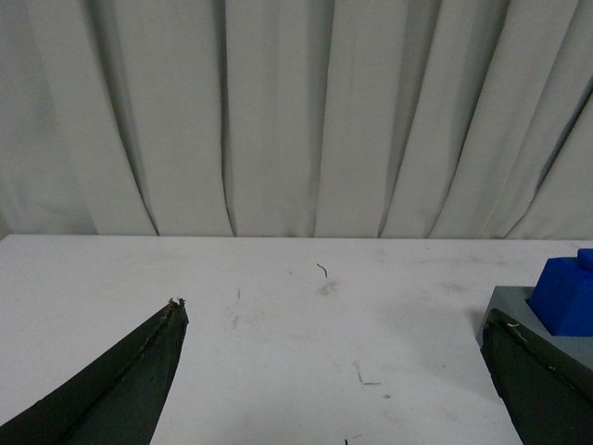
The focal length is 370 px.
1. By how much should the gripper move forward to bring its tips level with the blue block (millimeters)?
181 mm
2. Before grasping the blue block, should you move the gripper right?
yes
